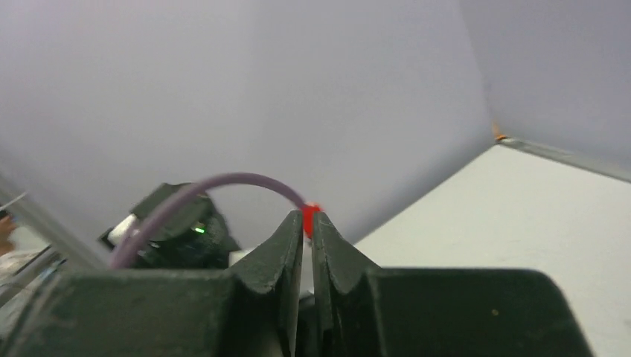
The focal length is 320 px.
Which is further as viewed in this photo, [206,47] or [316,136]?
[316,136]

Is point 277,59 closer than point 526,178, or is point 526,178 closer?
point 277,59

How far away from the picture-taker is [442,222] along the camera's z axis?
0.775 meters

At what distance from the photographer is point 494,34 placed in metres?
0.741

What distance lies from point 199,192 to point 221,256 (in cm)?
5.4

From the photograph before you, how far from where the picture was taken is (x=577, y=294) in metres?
0.511

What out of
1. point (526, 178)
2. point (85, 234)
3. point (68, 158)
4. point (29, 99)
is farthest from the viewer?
point (526, 178)

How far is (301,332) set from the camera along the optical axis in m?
0.224

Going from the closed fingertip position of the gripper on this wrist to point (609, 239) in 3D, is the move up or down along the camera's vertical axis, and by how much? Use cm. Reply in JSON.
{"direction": "down", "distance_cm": 8.8}

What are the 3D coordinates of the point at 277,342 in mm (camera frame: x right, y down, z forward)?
(-8, 38, 74)

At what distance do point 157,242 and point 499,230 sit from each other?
0.681m

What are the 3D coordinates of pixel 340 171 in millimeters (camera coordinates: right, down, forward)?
(70, -17, 828)

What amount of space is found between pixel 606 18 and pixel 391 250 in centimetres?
59.0

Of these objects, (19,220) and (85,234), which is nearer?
(19,220)

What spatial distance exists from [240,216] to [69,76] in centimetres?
43.8

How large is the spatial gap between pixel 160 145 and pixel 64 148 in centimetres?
17.1

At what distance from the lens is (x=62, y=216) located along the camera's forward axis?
0.657 metres

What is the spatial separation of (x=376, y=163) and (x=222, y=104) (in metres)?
0.413

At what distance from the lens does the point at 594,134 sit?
67.3 centimetres

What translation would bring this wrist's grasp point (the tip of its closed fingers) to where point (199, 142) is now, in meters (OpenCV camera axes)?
(-0.242, -0.095, 0.546)

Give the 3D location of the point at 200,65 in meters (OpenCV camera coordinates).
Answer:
(-0.226, -0.227, 0.645)

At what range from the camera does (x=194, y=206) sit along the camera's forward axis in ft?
0.776

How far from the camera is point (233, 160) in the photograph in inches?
28.80

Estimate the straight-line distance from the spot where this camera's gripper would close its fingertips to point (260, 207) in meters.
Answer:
0.657

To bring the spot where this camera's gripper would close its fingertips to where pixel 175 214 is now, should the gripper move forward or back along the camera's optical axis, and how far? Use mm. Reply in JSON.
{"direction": "forward", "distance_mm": 81}

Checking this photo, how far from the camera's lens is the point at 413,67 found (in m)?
0.795

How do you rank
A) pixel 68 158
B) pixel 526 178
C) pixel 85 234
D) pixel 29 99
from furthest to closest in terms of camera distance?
pixel 526 178 → pixel 85 234 → pixel 68 158 → pixel 29 99
